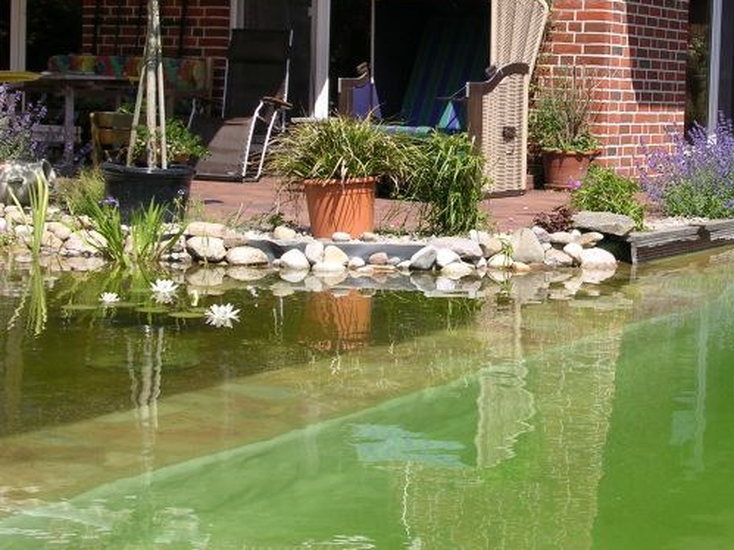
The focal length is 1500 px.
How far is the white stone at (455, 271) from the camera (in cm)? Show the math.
Edge pixels: (440, 272), (474, 269)
Actual span ≈ 18.8 cm
Span in pixels = √((474 − 440)² + (272 − 269)²) = 34 px
Depth = focal length × actual span ÷ span in pixels = 1500 × 18.8 ÷ 34 = 829.4 cm
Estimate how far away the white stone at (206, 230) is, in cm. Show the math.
Edge pixels: (185, 228), (227, 230)
Actual span ≈ 23.7 cm
Span in pixels = √((227 − 185)² + (230 − 228)²) = 42 px
Depth = focal length × actual span ÷ span in pixels = 1500 × 23.7 ÷ 42 = 846.4 cm
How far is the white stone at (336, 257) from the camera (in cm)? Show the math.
Edge pixels: (322, 254), (348, 261)
Actual span ≈ 14.9 cm
Span in pixels = √((348 − 322)² + (261 − 254)²) = 27 px
Depth = focal length × actual span ÷ span in pixels = 1500 × 14.9 ÷ 27 = 827.8 cm
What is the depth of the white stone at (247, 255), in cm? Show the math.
Edge pixels: (225, 255), (267, 255)
Actual span ≈ 23.6 cm
Span in pixels = 267 − 225 = 42 px
Depth = focal length × actual span ÷ span in pixels = 1500 × 23.6 ÷ 42 = 842.9 cm
